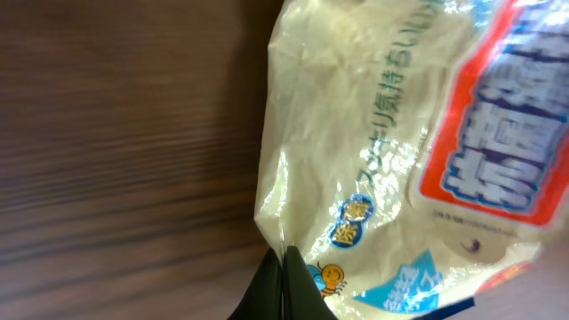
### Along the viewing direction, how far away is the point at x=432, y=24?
9.3 cm.

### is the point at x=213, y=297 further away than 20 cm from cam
no

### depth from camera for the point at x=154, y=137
Roughly 8.6 cm from the viewpoint.

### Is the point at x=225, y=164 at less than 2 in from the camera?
no

